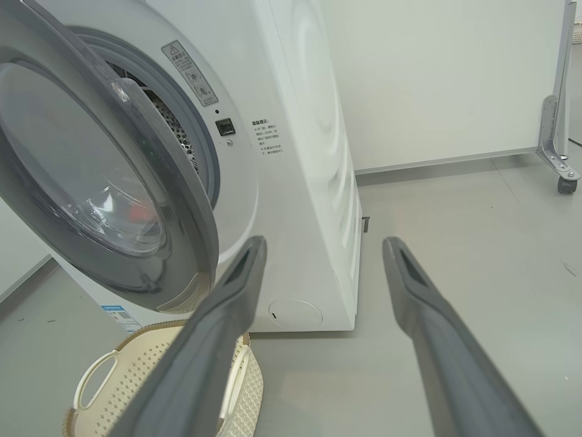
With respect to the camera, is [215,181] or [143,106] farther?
[215,181]

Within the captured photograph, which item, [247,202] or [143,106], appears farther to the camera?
[247,202]

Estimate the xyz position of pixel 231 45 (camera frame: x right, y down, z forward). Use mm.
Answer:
(-58, -171, 312)

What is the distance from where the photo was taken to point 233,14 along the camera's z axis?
299 millimetres

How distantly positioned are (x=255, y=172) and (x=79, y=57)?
190 mm

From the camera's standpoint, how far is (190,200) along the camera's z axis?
0.897 feet

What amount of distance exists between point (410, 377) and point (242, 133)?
402 mm

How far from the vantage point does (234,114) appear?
0.346 metres

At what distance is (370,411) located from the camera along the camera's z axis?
1.269ft

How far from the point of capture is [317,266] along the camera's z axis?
1.407 feet

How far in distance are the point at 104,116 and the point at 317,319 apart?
0.406 m

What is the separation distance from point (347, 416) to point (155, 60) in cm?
51.2

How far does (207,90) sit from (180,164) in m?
0.124

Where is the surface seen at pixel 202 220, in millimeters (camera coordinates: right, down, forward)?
(-83, 2, 286)

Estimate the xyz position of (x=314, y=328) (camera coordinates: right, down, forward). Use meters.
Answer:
(0.041, 0.197, 0.516)

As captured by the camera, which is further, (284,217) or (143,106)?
(284,217)

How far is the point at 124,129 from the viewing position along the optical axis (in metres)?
0.243

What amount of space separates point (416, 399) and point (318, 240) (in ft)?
0.836

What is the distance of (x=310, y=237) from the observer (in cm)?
40.2

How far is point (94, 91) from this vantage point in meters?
0.233

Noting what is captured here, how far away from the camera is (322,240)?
400 millimetres
